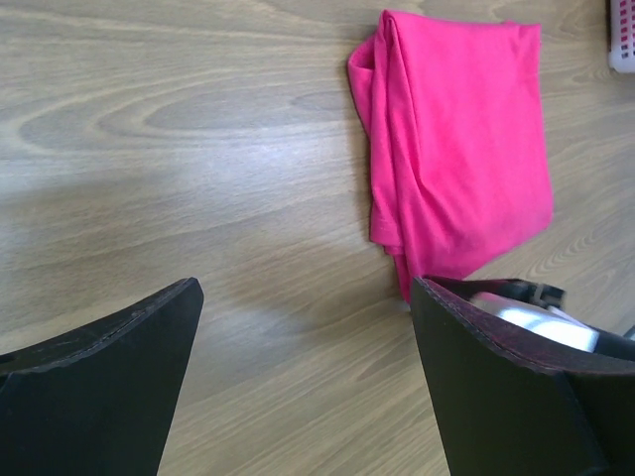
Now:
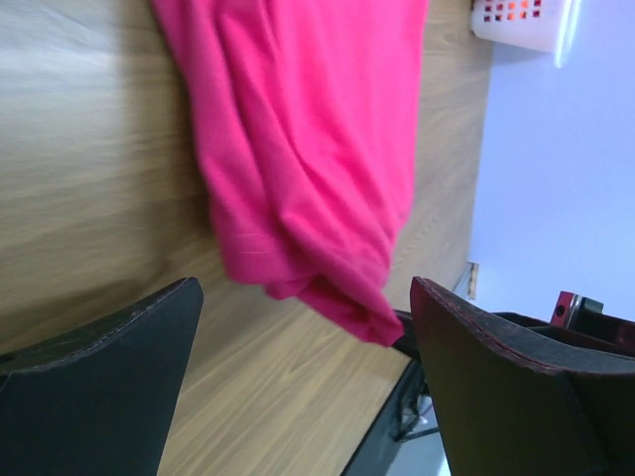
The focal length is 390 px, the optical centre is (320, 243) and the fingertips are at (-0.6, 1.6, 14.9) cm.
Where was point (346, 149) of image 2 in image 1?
[467, 174]
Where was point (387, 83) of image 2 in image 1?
[504, 122]
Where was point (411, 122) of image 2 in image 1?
[534, 149]
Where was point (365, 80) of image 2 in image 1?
[481, 122]
